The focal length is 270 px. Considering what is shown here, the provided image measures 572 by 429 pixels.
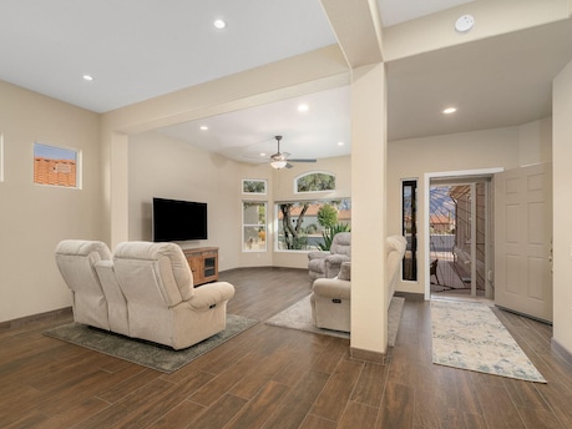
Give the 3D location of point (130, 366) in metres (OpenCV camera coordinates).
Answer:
(-1.45, 1.41, 2.41)

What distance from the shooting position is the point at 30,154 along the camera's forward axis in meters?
3.70

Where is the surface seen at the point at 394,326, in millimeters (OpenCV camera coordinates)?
(1398, 1467, 3521)

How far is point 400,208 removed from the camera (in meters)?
5.29

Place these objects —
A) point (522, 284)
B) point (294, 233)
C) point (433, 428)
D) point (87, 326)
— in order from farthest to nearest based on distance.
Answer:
point (294, 233) → point (522, 284) → point (87, 326) → point (433, 428)

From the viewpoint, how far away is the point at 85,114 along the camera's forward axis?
14.3 feet

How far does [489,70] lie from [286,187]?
5515 mm

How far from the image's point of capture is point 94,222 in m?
4.36

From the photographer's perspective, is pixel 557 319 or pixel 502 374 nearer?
pixel 502 374

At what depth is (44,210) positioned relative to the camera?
12.4 ft

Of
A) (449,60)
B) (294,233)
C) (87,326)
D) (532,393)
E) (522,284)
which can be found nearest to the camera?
(532,393)

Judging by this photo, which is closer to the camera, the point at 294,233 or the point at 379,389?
the point at 379,389

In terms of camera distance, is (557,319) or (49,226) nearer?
(557,319)

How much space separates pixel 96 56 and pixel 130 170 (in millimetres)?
2409

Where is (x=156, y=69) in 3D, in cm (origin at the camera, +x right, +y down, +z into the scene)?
(-156, -171, 332)

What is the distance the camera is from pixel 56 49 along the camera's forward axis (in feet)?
9.62

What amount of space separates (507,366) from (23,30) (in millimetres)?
5554

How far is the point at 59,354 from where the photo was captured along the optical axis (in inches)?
102

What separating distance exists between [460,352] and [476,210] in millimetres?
3661

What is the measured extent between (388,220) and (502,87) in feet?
8.54

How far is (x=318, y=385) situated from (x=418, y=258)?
3.66m

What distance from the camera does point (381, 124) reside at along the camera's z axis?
2587 mm

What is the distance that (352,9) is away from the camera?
78.1 inches
